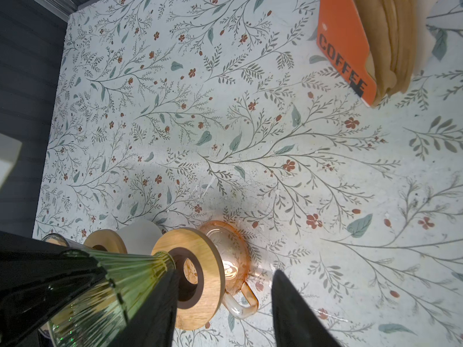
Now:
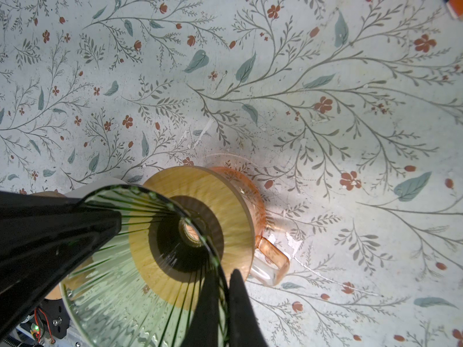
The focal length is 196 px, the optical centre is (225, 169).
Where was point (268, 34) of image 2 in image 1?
[249, 120]
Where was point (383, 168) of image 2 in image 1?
[336, 211]
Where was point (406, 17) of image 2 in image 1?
[336, 107]
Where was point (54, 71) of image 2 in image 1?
[114, 146]
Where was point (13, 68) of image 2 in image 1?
[89, 145]
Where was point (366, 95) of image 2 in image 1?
[317, 158]
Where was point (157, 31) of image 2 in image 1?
[179, 120]
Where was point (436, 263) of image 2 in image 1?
[390, 291]
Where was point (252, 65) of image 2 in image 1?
[240, 139]
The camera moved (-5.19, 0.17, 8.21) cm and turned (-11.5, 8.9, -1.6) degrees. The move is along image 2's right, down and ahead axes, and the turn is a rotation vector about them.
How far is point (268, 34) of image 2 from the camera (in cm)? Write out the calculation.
Match in image 1: (249, 120)
Lens distortion: small, but non-square pixels can throw off triangulation
Depth ~ 20.8 cm
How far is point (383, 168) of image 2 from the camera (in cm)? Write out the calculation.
Match in image 1: (336, 211)
Lens distortion: small
Without the rotation = (336, 211) rotated by (11.5, -8.9, 1.6) degrees = (296, 172)
Shift in x = 296 - 383 = -87 px
Pixels from centre = 296 - 225 = 71 px
Depth = (focal length * move right - pixels from centre * move ahead) / shift = (196 * (-5.19) - 71 * 8.21) / (-87) = (-1017.24 - 582.91) / (-87) = -1600.15 / (-87) = 18.4 cm
